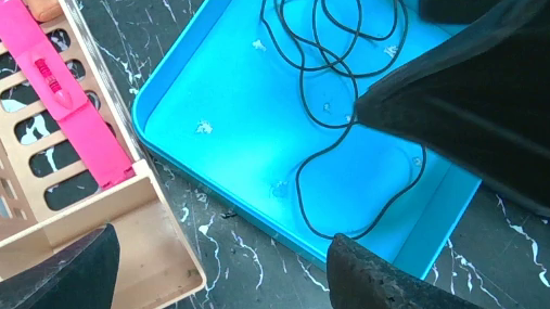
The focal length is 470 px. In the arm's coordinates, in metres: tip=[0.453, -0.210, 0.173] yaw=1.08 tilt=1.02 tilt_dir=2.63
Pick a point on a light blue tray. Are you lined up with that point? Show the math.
Light blue tray: at (219, 118)
Going straight down, the gripper lands at: (210, 247)
Offset right in the image ≈ 0.005 m
Offset up in the image ≈ 0.083 m
Image right, in the arm's axes = (cos(yaw), sin(yaw)) = (cos(1.08), sin(1.08)) = (0.471, 0.882)
Image up, in the arm's axes = (-sin(yaw), cos(yaw)) = (-0.882, 0.471)
Move = offset right × image right + offset up × image up = 0.005 × (0.471, 0.882) + 0.083 × (-0.882, 0.471) = (-0.071, 0.044) m
Goal = tip + move = (0.453, -0.210) + (-0.071, 0.044) = (0.382, -0.166) m
Length of the move = √((-0.071)² + 0.044²) = 0.084 m
Lined up (within 0.02 m)? 0.084 ≥ 0.02, so no
